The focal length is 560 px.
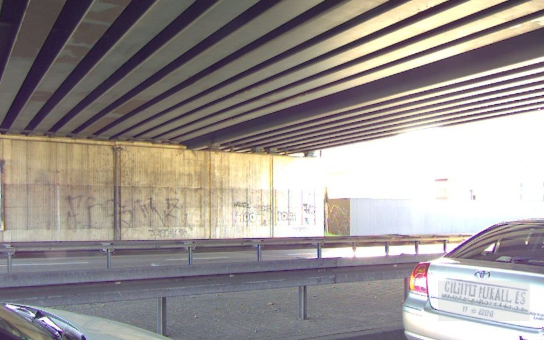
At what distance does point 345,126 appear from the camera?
90.3 feet

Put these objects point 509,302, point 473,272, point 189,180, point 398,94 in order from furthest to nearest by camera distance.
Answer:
point 189,180 → point 398,94 → point 473,272 → point 509,302

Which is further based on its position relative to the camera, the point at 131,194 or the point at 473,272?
the point at 131,194

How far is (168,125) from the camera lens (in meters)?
27.3

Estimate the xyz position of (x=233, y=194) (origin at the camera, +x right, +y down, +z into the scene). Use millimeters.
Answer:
(-2165, 1309, 31284)

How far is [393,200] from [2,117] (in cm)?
2636

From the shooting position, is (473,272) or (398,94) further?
(398,94)

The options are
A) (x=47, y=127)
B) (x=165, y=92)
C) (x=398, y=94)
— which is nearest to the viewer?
(x=165, y=92)

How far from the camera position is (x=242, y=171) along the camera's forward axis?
104ft

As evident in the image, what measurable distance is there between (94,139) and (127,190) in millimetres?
2881

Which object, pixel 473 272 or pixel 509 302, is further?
pixel 473 272

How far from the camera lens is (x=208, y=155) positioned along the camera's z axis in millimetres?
30272

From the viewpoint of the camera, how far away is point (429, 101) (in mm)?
22349

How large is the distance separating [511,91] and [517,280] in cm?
1739

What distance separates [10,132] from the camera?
2388 centimetres

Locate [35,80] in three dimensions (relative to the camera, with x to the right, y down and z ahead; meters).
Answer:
(-6.97, -2.56, 15.96)

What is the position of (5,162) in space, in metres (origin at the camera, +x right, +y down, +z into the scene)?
(-11.73, -0.39, 23.46)

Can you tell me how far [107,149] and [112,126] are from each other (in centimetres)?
187

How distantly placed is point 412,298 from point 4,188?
22353 millimetres

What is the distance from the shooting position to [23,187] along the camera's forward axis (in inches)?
940

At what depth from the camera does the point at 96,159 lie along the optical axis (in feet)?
86.0

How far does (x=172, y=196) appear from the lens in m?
28.7

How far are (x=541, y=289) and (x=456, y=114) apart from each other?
70.2 feet
